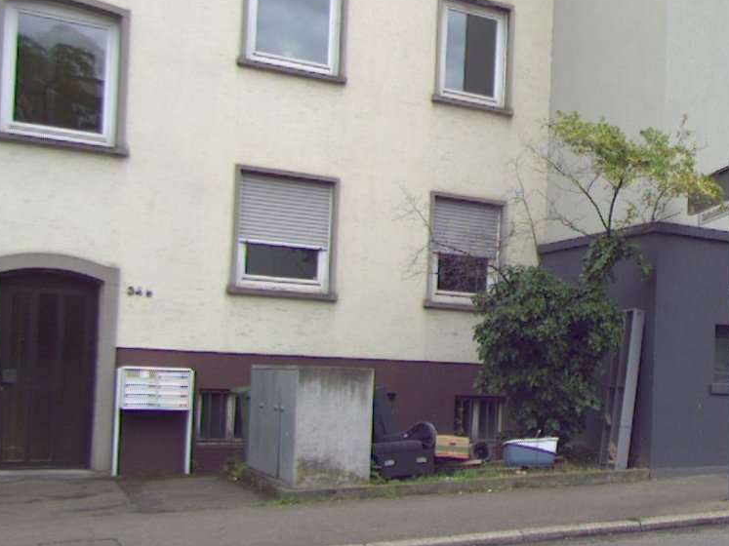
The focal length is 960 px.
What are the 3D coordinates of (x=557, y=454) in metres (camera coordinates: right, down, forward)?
(2.46, 2.24, 12.05)

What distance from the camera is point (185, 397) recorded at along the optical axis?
12.7 meters

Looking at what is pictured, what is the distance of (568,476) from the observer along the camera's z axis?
11229 mm

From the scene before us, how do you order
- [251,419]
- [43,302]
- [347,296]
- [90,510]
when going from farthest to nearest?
[347,296] → [43,302] → [251,419] → [90,510]

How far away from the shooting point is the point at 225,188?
43.4 feet

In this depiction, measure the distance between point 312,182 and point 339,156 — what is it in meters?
0.52

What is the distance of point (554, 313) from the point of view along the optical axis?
36.8ft

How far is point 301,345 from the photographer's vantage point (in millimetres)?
13445

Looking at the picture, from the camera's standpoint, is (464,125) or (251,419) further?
(464,125)

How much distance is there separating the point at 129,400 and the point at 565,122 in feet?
20.4

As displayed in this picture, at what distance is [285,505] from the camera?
952 cm

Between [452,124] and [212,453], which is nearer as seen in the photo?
[212,453]

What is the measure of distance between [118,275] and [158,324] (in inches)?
29.3

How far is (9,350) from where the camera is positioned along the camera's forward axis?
1253 centimetres

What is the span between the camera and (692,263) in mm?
11959

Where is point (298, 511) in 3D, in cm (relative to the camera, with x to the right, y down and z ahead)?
(-61, 218, 930)

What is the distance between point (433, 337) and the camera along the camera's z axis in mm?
14076

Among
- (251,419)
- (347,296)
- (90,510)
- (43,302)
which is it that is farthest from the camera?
(347,296)

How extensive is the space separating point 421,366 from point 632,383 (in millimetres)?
3324

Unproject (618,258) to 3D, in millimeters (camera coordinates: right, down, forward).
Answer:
(3378, -200, 12526)

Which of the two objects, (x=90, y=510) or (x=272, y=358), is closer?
(x=90, y=510)

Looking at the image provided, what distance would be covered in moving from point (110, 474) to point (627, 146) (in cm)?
710

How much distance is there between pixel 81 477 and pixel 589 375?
6.10 meters
